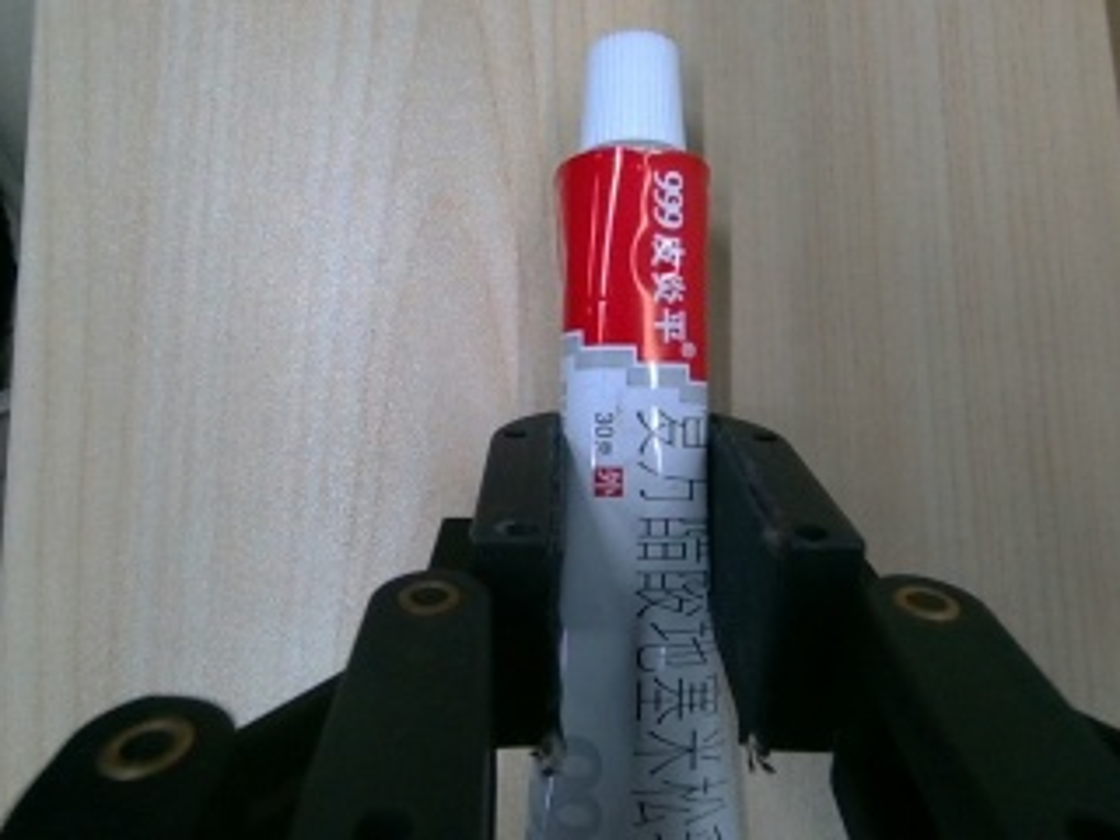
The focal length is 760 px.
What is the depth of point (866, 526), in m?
0.115
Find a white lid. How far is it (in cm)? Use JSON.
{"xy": [631, 103], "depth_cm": 8.6}
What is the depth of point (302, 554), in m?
0.117
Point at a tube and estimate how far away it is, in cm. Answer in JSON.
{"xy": [642, 782], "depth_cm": 8.1}
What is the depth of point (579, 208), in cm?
8.6
